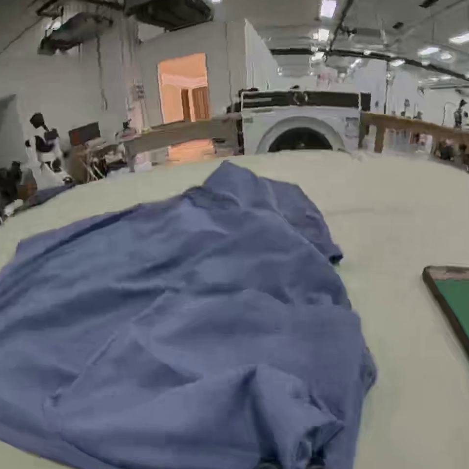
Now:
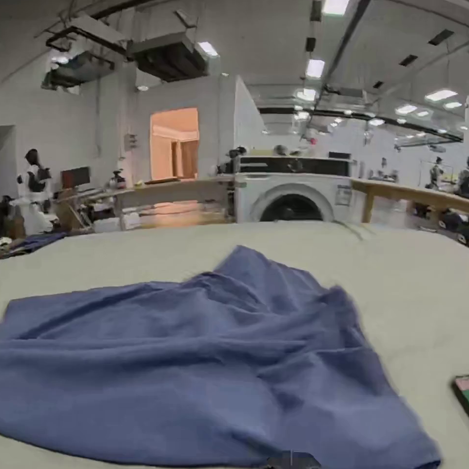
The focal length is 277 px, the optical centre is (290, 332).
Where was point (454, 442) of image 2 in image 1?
[416, 326]
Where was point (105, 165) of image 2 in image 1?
[113, 118]
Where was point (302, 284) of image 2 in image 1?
[286, 195]
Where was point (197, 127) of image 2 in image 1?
[206, 72]
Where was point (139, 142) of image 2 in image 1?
[146, 92]
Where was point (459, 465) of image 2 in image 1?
[419, 348]
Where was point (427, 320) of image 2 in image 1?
[412, 224]
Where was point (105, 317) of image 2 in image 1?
[98, 234]
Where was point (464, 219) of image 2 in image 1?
out of view
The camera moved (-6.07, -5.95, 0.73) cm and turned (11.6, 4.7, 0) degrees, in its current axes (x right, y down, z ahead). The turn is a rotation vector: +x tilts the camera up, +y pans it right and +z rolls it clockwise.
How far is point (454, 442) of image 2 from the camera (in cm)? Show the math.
Match in image 1: (416, 326)
Lens distortion: too large to triangulate
Depth by eye ~ 20.4 cm
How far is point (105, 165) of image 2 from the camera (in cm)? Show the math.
Match in image 1: (113, 118)
Lens distortion: too large to triangulate
Depth by eye ~ 426.7 cm
